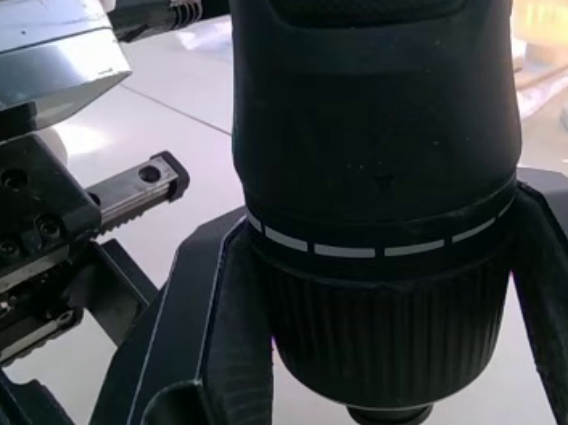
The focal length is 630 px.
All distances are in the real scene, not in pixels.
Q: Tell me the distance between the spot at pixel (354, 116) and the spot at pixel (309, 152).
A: 0.7 cm.
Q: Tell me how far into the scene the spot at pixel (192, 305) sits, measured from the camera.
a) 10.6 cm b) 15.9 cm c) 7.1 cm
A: c) 7.1 cm
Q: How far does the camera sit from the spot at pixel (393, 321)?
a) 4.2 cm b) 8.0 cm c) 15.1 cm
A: b) 8.0 cm
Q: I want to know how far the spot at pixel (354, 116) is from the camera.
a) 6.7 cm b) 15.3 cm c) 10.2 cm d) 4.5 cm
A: a) 6.7 cm
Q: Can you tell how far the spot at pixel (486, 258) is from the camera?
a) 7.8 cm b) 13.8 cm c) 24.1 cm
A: a) 7.8 cm
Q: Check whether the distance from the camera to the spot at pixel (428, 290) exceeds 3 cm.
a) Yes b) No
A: a) Yes
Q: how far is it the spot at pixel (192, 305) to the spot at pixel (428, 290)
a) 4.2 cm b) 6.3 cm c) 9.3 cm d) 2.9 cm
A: d) 2.9 cm
